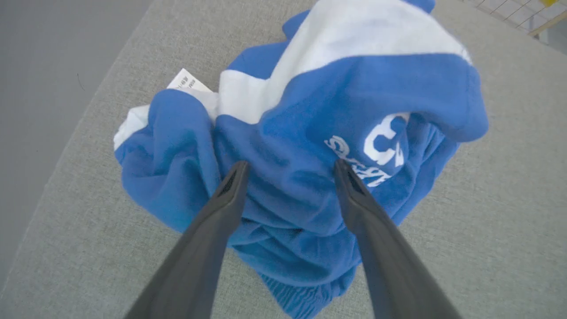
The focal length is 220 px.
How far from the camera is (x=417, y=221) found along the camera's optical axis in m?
0.15

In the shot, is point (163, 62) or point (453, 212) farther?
point (163, 62)

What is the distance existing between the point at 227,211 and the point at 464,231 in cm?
17.7

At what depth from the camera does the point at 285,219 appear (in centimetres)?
11.0

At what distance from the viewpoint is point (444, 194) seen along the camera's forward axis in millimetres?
160

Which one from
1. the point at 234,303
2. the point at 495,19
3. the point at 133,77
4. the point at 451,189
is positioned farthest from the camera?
the point at 495,19

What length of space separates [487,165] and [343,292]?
15.4 centimetres

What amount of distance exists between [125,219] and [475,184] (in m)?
0.27

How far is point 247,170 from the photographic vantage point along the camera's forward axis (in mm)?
103

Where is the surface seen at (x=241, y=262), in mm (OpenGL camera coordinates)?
(-28, -76, -144)

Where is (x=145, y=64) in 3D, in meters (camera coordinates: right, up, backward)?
(-0.121, 0.076, -0.188)

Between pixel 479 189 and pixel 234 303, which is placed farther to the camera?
pixel 479 189

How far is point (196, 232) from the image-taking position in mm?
68

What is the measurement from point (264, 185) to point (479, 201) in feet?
0.56

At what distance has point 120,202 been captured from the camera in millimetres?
156

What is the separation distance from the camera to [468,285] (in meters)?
0.15

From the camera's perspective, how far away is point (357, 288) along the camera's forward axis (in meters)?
0.14
